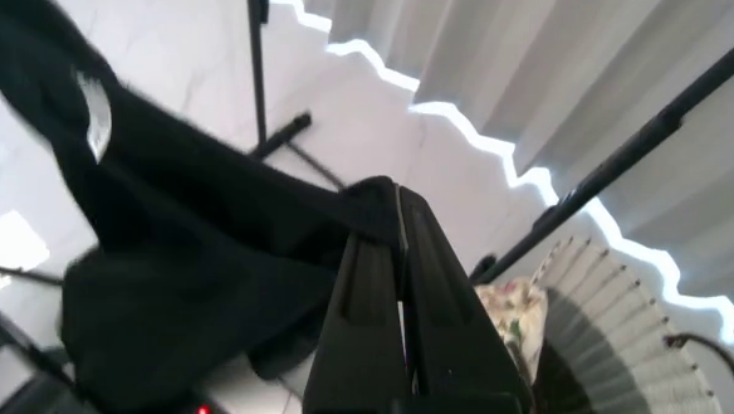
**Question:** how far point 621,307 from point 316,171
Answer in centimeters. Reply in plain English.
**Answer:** The distance of point 621,307 from point 316,171 is about 85.1 cm.

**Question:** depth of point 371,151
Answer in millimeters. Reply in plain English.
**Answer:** Seen from the camera, point 371,151 lies at a depth of 1326 mm.

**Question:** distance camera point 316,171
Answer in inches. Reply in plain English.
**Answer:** Point 316,171 sits 49.1 in from the camera.

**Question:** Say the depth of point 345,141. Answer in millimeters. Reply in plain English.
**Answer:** In camera coordinates, point 345,141 has a depth of 1326 mm.

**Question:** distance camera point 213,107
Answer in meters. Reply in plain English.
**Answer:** Point 213,107 lies at roughly 1.301 m from the camera.

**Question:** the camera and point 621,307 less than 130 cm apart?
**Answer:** yes

